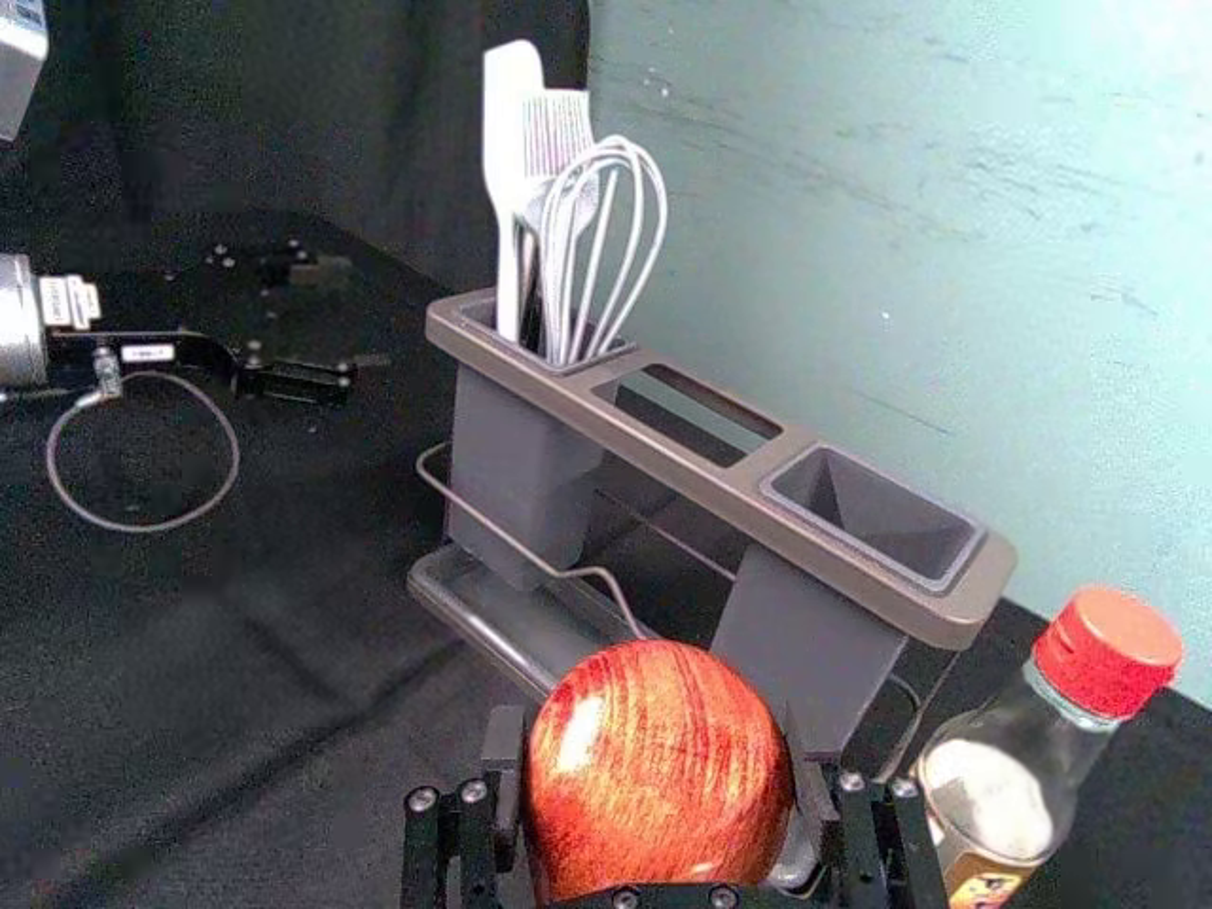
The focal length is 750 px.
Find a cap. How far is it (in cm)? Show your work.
Pixel: (1108, 652)
Edge pixels: (1071, 700), (1149, 604)
Span in the image = sqrt((1149 - 1071)**2 + (700 - 604)**2) = 124 px
True span ~ 3.5 cm
Distance from the camera = focal length * true span / span in the image = 750 * 3.5 / 124 = 21.2 cm
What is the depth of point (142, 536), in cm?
39.3
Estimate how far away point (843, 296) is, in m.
0.782
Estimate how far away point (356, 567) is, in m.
0.403
